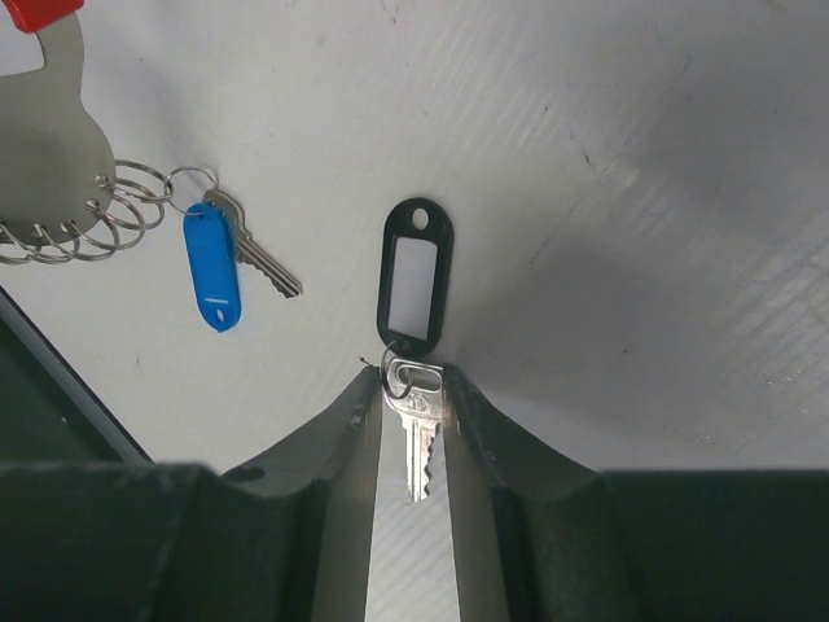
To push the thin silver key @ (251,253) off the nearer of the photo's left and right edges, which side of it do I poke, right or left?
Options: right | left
right
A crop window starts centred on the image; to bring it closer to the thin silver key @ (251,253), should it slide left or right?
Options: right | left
left
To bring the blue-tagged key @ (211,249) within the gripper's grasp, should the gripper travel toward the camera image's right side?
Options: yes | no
no
